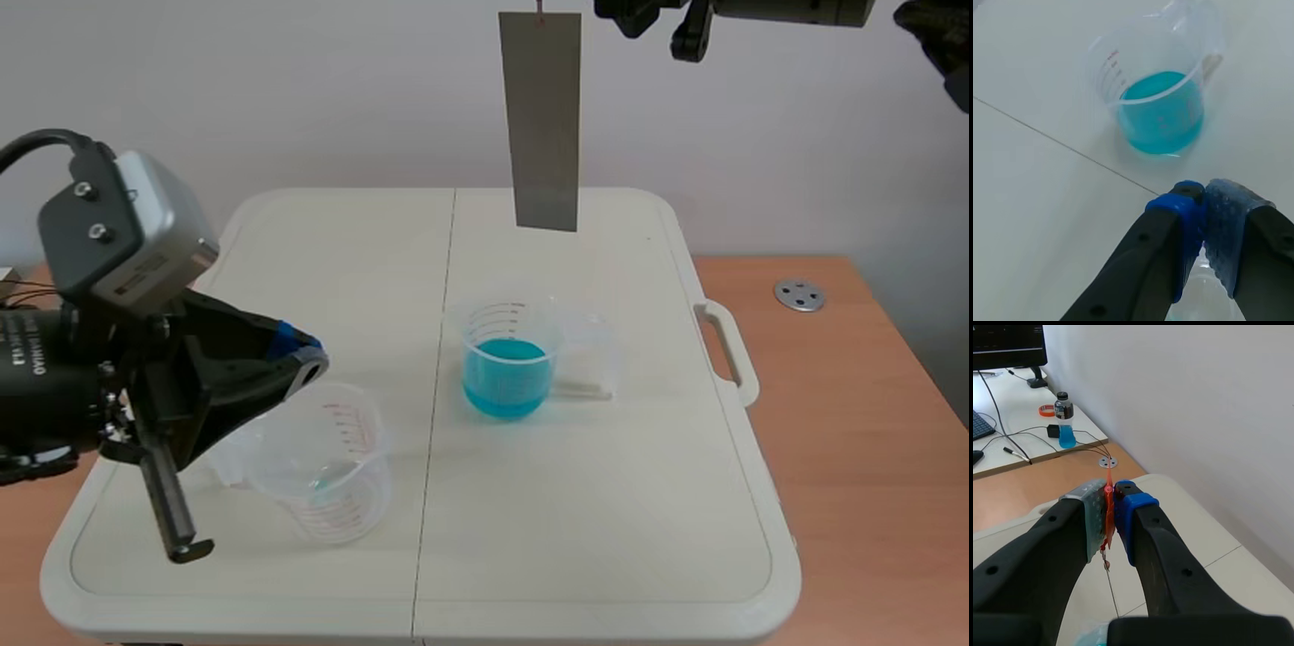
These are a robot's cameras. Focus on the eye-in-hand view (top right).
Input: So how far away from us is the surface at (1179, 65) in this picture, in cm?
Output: 34.5 cm
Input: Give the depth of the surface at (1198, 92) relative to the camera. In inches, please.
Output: 12.6 in
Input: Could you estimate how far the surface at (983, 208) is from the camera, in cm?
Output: 38.3 cm
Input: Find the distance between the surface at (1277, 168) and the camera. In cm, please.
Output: 30.9 cm
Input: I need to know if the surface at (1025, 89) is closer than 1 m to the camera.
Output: yep
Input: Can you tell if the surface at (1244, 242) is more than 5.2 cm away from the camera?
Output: yep
